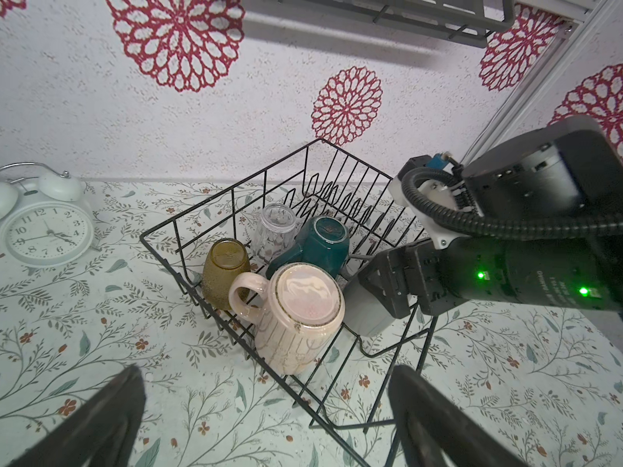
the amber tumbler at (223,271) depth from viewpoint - 31 centimetres
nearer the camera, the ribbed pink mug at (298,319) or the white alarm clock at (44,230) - the ribbed pink mug
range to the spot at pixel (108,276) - 36 centimetres
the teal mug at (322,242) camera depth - 34 centimetres
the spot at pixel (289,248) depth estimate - 40 centimetres
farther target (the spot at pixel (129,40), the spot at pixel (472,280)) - the spot at pixel (129,40)
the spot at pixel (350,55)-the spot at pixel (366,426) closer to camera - the spot at pixel (366,426)
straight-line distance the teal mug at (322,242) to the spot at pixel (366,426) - 20 centimetres
